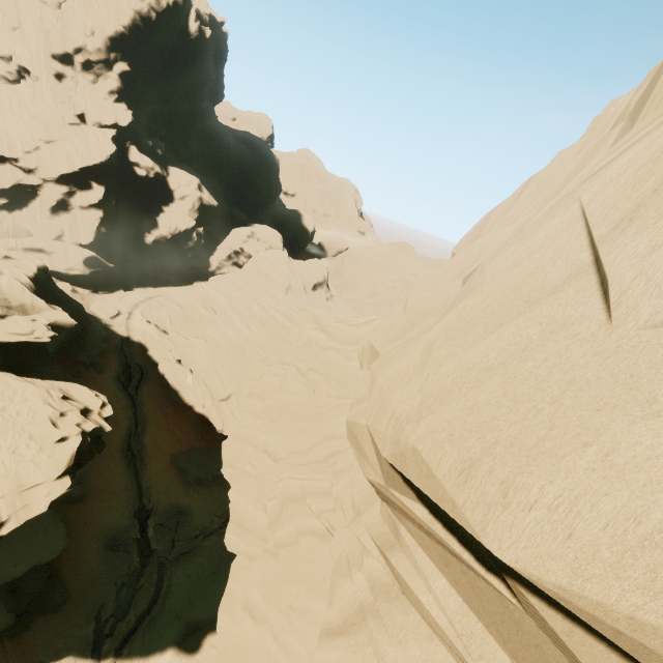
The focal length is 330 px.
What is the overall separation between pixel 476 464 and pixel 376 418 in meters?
1.60

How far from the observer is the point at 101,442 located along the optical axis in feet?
54.4

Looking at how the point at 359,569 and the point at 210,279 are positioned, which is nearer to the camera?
the point at 359,569

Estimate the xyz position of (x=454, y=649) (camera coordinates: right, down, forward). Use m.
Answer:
(1.26, 3.25, 3.39)

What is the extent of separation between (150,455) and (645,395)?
132 ft

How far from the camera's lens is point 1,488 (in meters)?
12.1

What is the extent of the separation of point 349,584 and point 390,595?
1174mm

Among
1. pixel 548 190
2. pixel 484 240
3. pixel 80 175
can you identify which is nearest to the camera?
pixel 484 240

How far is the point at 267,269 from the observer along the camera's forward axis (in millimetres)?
48656

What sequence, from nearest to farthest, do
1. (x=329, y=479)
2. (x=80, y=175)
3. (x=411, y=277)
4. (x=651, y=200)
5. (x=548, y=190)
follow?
1. (x=651, y=200)
2. (x=548, y=190)
3. (x=329, y=479)
4. (x=80, y=175)
5. (x=411, y=277)

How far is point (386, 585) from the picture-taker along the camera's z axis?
4.52 m

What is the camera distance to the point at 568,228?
244 cm

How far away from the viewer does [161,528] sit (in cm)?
2930

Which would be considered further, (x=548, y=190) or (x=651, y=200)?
(x=548, y=190)

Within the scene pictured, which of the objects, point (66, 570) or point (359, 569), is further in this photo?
point (66, 570)

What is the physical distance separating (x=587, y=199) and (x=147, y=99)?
7189cm

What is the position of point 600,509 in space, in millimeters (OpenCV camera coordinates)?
(1118, 739, 1379)

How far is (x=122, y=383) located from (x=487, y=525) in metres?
44.2

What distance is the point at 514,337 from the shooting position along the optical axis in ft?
7.38

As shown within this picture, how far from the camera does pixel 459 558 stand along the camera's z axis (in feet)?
9.42

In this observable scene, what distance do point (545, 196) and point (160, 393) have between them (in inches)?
1657

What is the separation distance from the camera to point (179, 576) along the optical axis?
26453mm

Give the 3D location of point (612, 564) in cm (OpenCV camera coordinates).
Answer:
(115, 95, 136)
